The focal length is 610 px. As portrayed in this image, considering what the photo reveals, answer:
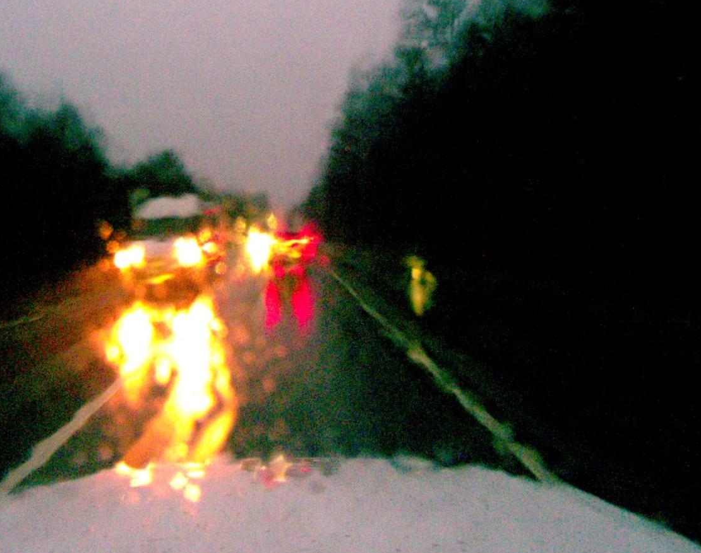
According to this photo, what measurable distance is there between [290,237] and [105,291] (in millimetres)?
6803

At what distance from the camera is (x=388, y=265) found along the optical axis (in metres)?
11.5

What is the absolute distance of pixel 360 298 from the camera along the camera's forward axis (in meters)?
13.6

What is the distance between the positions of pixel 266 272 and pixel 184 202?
13.8 ft

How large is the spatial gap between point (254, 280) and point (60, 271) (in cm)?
1415

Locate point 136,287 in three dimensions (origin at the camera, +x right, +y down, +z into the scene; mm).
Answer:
(-5932, 317, 16407)

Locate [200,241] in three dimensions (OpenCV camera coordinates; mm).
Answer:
(-4324, -973, 17162)

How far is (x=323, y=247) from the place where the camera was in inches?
843

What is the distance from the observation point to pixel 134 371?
6.68m

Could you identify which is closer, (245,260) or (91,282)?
(91,282)

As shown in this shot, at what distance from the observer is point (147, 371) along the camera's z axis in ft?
22.6

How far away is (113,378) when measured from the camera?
6.08m

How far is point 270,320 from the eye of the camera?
2119 cm

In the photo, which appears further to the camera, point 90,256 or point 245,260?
point 90,256

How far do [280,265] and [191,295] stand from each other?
501cm

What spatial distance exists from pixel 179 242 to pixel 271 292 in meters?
5.09

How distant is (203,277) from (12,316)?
592 cm

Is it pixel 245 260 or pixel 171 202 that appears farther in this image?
pixel 245 260

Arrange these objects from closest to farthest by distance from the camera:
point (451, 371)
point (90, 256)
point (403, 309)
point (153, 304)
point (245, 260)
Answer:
point (451, 371), point (403, 309), point (153, 304), point (245, 260), point (90, 256)

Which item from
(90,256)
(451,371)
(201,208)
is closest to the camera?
(451,371)

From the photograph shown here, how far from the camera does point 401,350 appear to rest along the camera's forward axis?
325 inches

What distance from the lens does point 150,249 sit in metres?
16.7

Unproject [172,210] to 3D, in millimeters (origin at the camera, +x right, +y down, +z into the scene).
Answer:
(-5448, -1953, 18062)
